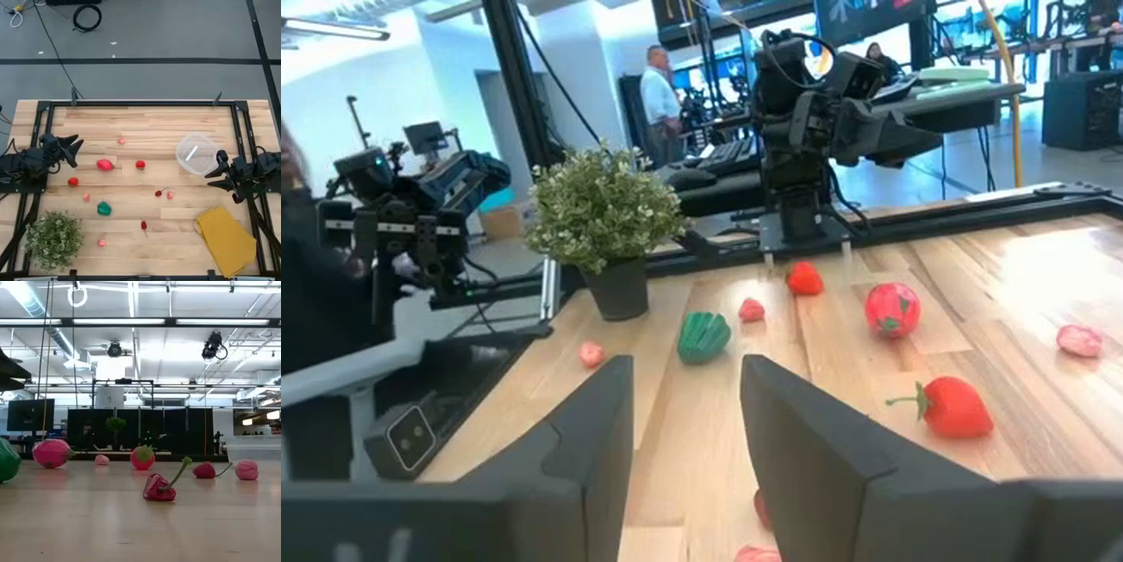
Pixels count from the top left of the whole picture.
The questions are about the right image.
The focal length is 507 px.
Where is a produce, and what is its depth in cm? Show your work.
Position in the image: (955, 408)
Opposite edges: (931, 428), (960, 380)
Apparent size = sqrt((960 - 931)^2 + (428 - 380)^2) = 56 px
True size ≈ 3.8 cm
Depth = focal length * true size / apparent size = 507 * 3.8 / 56 = 34.4 cm
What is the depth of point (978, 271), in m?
0.56
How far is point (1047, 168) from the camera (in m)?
3.87
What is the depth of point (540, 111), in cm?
72.9
